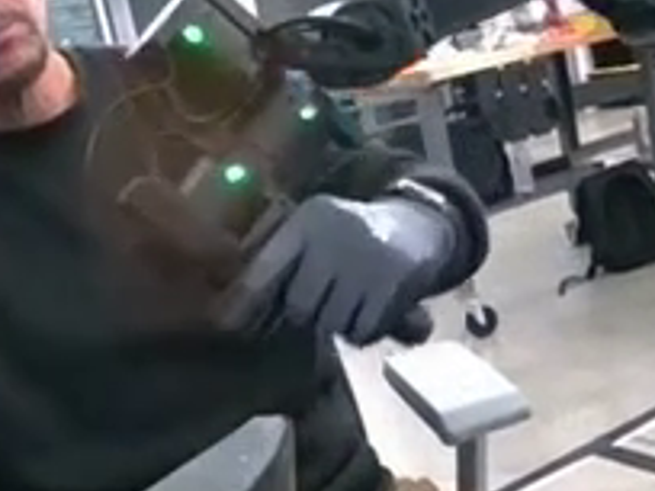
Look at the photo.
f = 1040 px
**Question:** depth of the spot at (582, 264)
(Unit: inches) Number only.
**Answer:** 175.4

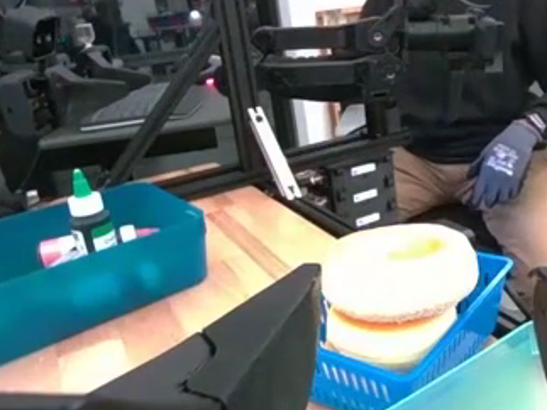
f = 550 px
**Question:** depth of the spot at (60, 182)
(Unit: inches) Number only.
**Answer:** 43.2

